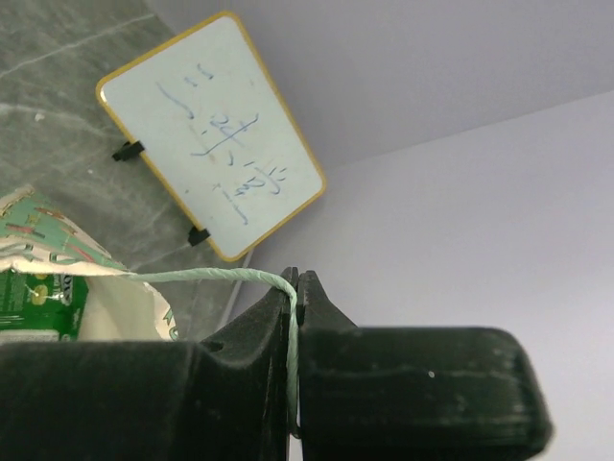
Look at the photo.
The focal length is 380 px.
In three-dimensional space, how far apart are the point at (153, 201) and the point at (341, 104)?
32.9 cm
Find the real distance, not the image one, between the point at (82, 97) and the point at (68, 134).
5.5 cm
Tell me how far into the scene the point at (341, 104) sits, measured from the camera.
62.0 cm
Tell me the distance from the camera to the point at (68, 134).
44.5 cm
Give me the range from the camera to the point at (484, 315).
41.5 cm
